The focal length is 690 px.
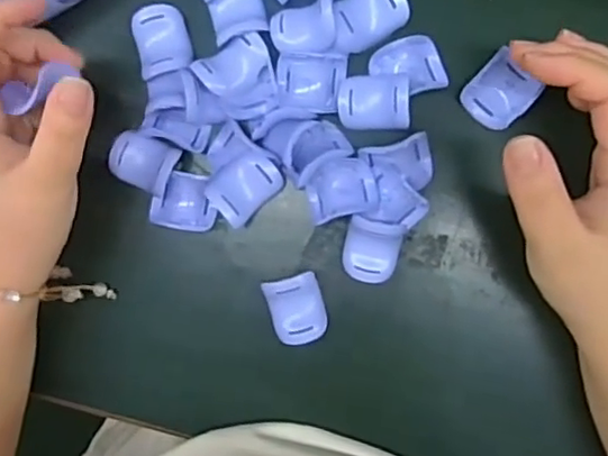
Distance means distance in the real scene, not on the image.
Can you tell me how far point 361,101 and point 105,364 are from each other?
205mm

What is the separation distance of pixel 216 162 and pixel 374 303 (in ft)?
0.389

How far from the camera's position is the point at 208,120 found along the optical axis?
0.386 meters

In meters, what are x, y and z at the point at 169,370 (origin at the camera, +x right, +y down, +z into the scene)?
(-0.077, 0.081, 0.395)

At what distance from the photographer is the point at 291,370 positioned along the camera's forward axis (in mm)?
394

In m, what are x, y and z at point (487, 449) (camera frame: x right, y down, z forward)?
(0.099, 0.120, 0.380)

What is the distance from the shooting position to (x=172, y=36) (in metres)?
0.382

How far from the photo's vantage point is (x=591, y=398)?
0.356 m

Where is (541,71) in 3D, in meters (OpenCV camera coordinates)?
(0.101, -0.067, 0.302)

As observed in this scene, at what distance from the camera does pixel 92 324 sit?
39.2 cm

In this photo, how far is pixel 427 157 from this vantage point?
379 millimetres

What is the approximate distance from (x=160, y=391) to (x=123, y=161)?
132 millimetres

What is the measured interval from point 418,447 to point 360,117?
0.602 feet

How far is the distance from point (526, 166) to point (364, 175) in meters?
0.103

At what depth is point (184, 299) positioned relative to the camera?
0.395 m

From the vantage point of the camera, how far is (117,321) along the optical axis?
0.393 m

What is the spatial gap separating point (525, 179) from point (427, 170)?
0.291ft

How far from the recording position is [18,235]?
1.061 feet
